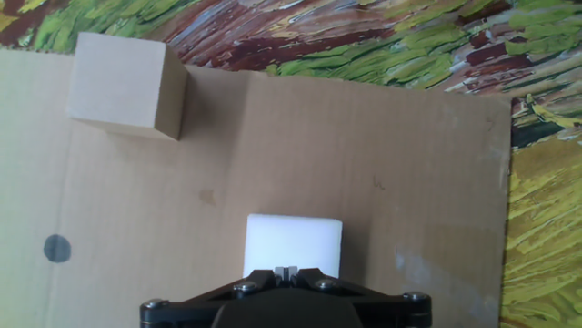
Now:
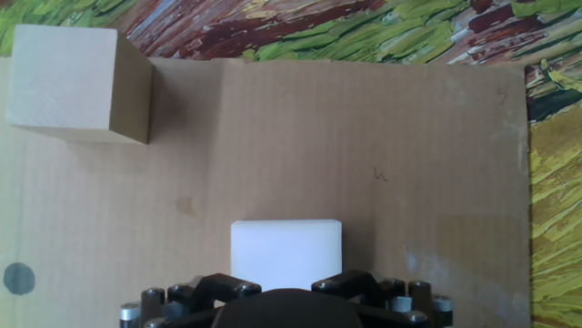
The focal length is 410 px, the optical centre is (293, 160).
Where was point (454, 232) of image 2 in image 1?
[438, 238]
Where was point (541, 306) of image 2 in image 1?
[509, 309]
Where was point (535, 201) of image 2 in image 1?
[511, 217]
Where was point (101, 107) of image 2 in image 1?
[148, 108]
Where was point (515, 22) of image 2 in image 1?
[506, 59]
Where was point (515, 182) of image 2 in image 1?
[494, 199]
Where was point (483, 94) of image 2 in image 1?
[473, 120]
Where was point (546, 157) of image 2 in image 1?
[524, 179]
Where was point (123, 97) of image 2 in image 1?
[165, 101]
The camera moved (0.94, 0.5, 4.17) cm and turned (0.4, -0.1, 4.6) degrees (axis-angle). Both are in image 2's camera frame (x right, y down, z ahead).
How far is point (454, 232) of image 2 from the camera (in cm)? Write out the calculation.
Same point in image 1: (438, 238)
Lens distortion: small
Without the rotation = (438, 238) rotated by (-0.4, 0.1, -4.6) degrees = (445, 229)
Parallax in x = 445 - 454 = -9 px, too small to triangulate
Estimated depth: about 28.5 cm
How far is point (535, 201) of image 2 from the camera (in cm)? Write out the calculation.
Same point in image 1: (511, 217)
Lens distortion: small
Without the rotation = (511, 217) rotated by (-0.4, 0.1, -4.6) degrees = (516, 202)
Parallax in x = 516 - 535 = -19 px
Pixels from centre = 516 - 293 = 223 px
Depth = (focal length * move right - pixels from centre * move ahead) / parallax = (410 * 0.94 - 223 * 4.17) / (-19) = (385.4 - 929.91) / (-19) = -544.51 / (-19) = 28.7 cm
